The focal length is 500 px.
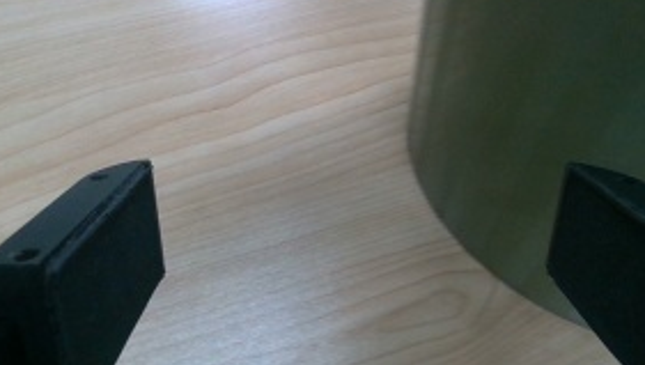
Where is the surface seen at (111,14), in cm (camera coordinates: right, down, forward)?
(-10.2, -8.1, 24.5)

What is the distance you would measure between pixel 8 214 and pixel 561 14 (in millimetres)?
183

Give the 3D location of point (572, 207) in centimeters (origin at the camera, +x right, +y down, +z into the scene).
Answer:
(4.8, 0.5, 9.5)

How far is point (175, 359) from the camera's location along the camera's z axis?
148mm

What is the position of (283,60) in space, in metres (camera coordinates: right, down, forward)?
(-0.018, -0.055, 0.229)

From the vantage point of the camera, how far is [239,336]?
0.501 feet

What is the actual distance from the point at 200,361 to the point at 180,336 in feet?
0.04

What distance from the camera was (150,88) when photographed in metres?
0.21

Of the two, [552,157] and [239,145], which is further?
[239,145]

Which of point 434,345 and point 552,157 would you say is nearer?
point 552,157

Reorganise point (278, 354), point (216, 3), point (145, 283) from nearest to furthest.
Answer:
point (145, 283), point (278, 354), point (216, 3)

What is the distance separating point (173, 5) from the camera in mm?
250

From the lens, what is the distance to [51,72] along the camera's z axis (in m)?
0.22

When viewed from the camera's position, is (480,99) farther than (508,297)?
No

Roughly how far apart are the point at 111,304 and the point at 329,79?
6.37 inches

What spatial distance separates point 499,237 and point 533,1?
0.07 meters

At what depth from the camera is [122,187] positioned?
88mm

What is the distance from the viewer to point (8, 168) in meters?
0.19

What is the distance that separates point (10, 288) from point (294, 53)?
184mm

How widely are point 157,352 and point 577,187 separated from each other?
0.405 feet

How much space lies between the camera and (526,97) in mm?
125

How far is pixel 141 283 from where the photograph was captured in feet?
0.29

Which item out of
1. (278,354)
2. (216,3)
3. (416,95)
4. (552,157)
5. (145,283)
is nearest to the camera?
(145,283)
